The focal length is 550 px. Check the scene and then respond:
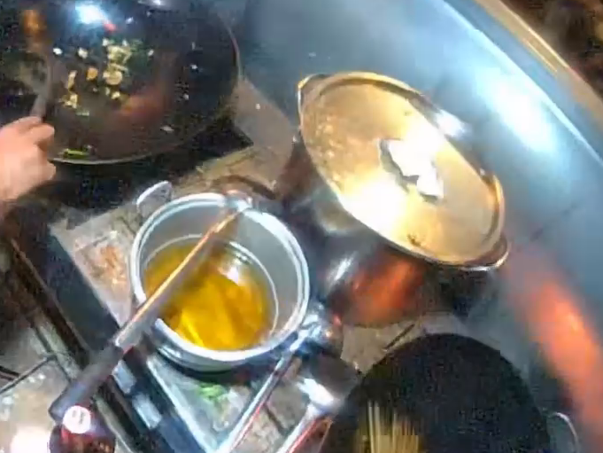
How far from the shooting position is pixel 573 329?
87.6 cm

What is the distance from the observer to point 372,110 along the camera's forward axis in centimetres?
76.6

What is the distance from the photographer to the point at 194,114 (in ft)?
3.114

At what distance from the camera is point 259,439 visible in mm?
671

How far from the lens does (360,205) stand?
68.3 cm

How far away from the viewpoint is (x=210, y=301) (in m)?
0.766

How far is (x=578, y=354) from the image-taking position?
2.823 ft

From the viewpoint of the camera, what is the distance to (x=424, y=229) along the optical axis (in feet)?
2.341

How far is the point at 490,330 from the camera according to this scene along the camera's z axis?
88.4 centimetres
